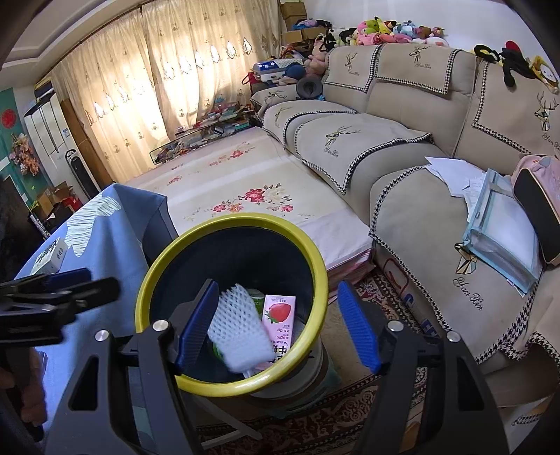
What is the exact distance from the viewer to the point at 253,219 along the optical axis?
0.287 m

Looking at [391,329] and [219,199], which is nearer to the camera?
[391,329]

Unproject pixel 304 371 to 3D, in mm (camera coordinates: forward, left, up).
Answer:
(348, -52, -274)

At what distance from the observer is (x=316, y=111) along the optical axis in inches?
51.14

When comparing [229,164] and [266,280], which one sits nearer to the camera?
[266,280]

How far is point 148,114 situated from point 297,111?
197.1 cm

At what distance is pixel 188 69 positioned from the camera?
1873mm

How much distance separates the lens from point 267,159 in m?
1.501

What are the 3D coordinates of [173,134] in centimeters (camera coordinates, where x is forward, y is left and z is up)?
(233.5, 133.3, 121.0)

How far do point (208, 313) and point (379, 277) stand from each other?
93.0 cm

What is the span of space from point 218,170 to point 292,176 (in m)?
0.631

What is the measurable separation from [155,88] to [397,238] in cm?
283.8

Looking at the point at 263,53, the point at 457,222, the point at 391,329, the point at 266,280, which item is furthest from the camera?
the point at 263,53

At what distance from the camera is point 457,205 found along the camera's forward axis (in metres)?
0.445

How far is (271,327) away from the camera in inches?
11.58

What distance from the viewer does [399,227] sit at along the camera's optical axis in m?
0.569

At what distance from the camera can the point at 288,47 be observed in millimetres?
1797
